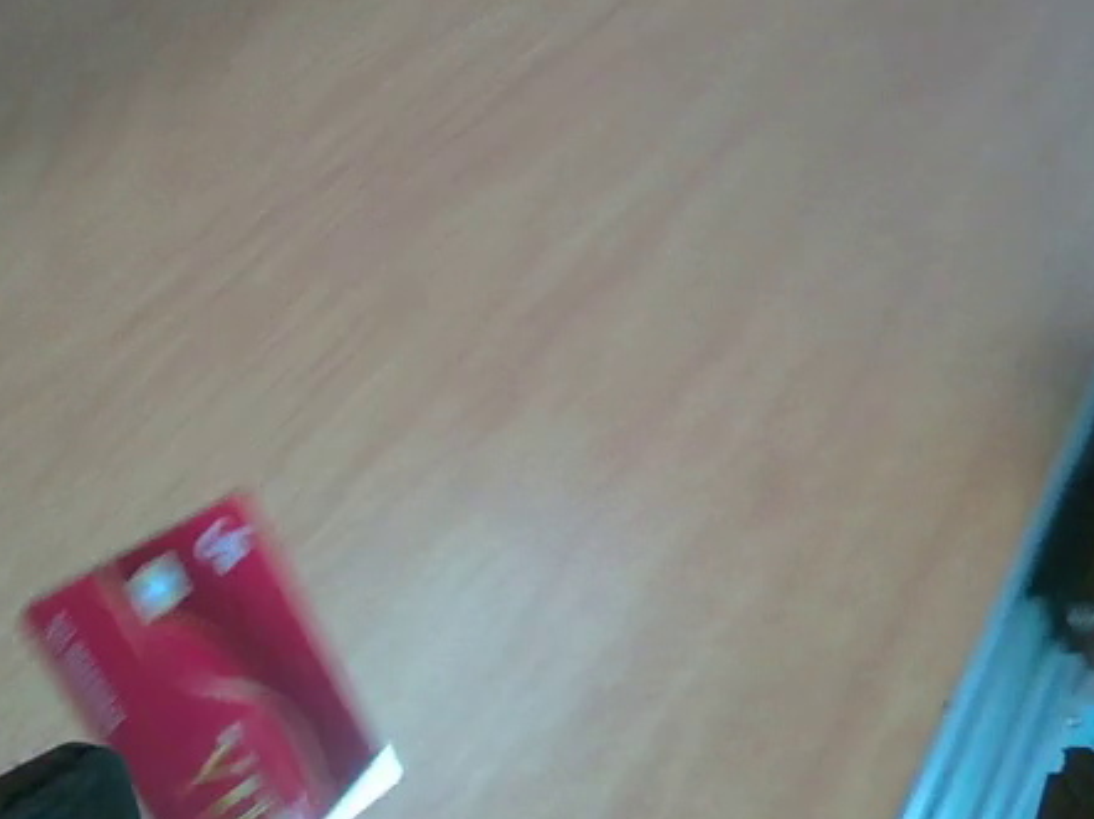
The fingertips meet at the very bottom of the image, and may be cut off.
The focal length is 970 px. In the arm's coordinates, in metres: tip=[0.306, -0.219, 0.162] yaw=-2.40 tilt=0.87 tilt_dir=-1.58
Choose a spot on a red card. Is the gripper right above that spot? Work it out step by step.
Red card: pixel (181, 647)
Going straight down, the gripper lands at: (151, 681)
Error right in the picture ≈ 0.006 m
Error up in the picture ≈ 0.008 m
Picture right, in the arm's axes = (cos(yaw), sin(yaw)) = (cos(-2.40), sin(-2.40)) = (-0.737, -0.675)
Picture up, in the arm's axes = (-sin(yaw), cos(yaw)) = (0.675, -0.737)
Move = error right · picture right + error up · picture up = 0.006 · (-0.737, -0.675) + 0.008 · (0.675, -0.737) = (0.001, -0.010) m
Target = tip + move = (0.306, -0.219) + (0.001, -0.010) = (0.307, -0.229) m
Distance to move = √(0.001² + (-0.010)²) = 0.010 m
Lined up (within 0.02 m)? 0.010 < 0.02, so yes
